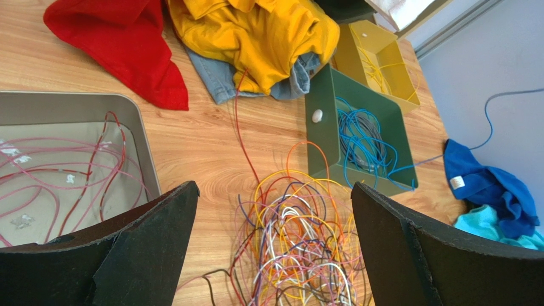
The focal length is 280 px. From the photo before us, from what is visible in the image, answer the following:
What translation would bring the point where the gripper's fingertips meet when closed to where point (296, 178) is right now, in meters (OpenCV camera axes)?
(0.031, 0.014, 0.248)

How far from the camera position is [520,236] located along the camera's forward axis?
1.915 feet

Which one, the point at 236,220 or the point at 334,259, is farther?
the point at 334,259

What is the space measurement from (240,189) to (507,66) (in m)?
0.811

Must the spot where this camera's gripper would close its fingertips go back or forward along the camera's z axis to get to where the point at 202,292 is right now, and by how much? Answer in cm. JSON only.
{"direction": "forward", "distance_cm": 13.2}

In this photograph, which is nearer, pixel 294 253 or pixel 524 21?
pixel 294 253

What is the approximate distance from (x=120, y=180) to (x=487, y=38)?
38.28 inches

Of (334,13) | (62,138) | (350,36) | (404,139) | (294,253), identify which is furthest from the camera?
(350,36)

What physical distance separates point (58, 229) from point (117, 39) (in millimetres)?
204

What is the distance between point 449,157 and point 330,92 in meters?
0.460

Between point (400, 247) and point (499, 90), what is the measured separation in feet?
2.874

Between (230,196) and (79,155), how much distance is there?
0.530 ft

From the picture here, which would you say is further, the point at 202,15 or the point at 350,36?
the point at 350,36

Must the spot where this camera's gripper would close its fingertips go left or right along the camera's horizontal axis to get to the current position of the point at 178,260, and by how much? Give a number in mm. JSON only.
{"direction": "left", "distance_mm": 42}

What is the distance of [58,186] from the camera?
0.813 ft

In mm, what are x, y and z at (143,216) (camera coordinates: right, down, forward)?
(-46, 21, 94)

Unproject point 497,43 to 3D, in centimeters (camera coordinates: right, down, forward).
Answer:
(61.0, -30.8, 75.1)

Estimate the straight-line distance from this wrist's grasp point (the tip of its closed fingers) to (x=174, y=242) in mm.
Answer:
56

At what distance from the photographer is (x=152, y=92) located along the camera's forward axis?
32.3 centimetres

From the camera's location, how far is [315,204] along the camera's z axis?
402 mm

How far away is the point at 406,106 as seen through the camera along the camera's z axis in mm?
593

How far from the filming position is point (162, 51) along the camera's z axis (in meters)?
0.333

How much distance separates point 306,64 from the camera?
0.403 m

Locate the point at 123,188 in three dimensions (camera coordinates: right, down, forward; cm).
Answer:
(-15.4, 3.3, 27.7)

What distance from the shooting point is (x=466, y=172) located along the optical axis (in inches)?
26.59

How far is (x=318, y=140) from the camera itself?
423 mm

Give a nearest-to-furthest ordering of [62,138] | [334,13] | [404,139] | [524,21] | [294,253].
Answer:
[62,138] → [294,253] → [334,13] → [404,139] → [524,21]
